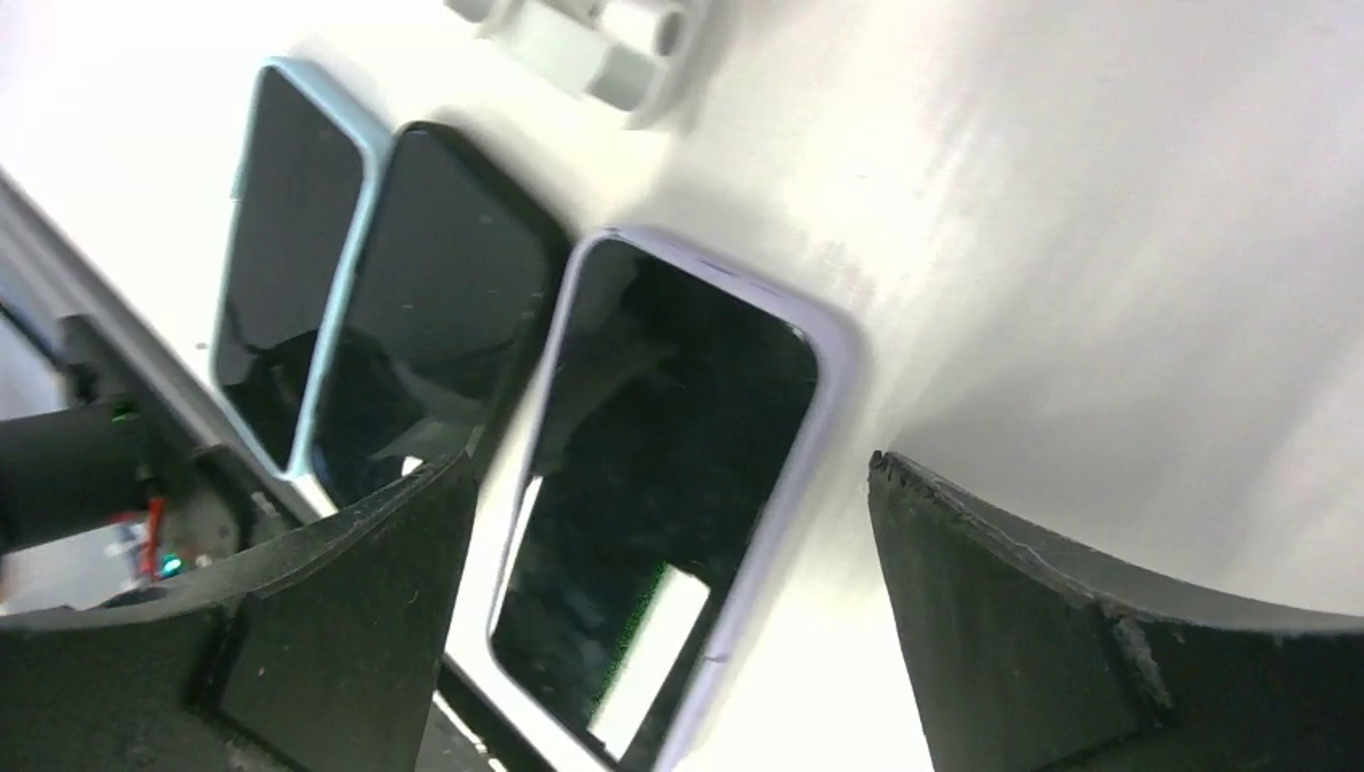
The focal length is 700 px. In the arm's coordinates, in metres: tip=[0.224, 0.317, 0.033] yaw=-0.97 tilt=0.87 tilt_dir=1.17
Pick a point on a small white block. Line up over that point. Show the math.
Small white block: pixel (597, 49)
Spot straight below the gripper: (715, 446)
Gap right in the picture ≈ -0.029 m
Gap up in the picture ≈ 0.092 m
Picture right, in the arm's axes = (cos(yaw), sin(yaw)) = (cos(-0.97), sin(-0.97)) = (0.565, -0.825)
Picture up, in the arm's axes = (-sin(yaw), cos(yaw)) = (0.825, 0.565)
Move = gap right × picture right + gap up × picture up = -0.029 × (0.565, -0.825) + 0.092 × (0.825, 0.565) = (0.060, 0.076) m
New position = tip + move = (0.224, 0.317) + (0.060, 0.076) = (0.284, 0.393) m
Length of the move = √(0.060² + 0.076²) = 0.097 m
Lined up before moving (within 0.02 m)? 0.097 ≥ 0.02, so no
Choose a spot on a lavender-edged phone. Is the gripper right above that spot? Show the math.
Lavender-edged phone: pixel (660, 484)
Spot straight below the gripper: (715, 446)
Gap right in the picture ≈ -0.016 m
Gap up in the picture ≈ -0.013 m
Picture right, in the arm's axes = (cos(yaw), sin(yaw)) = (cos(-0.97), sin(-0.97)) = (0.565, -0.825)
Picture up, in the arm's axes = (-sin(yaw), cos(yaw)) = (0.825, 0.565)
Move = gap right × picture right + gap up × picture up = -0.016 × (0.565, -0.825) + (-0.013) × (0.825, 0.565) = (-0.020, 0.006) m
New position = tip + move = (0.224, 0.317) + (-0.020, 0.006) = (0.204, 0.323) m
Length of the move = √((-0.020)² + 0.006²) = 0.021 m
Lined up (within 0.02 m)? 0.021 ≥ 0.02, so no
